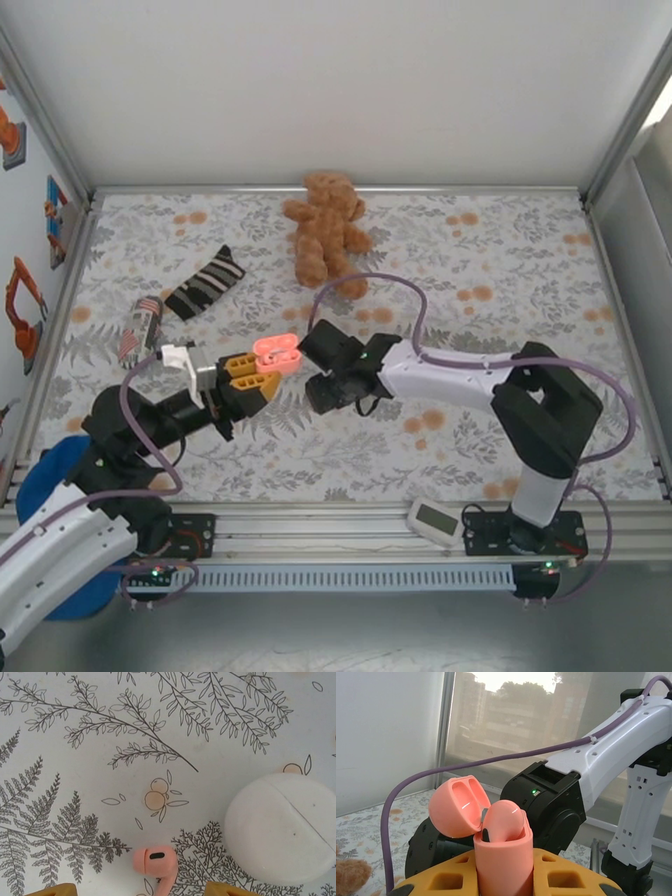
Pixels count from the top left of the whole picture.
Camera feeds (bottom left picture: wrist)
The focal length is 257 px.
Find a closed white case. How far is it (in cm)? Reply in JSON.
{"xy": [285, 825], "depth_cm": 10.4}
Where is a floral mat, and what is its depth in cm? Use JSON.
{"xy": [28, 744], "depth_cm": 13.2}
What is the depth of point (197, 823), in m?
0.13
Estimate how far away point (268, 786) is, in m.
0.11
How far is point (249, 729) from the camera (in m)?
0.12
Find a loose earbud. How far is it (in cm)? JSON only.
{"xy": [153, 865], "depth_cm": 11.9}
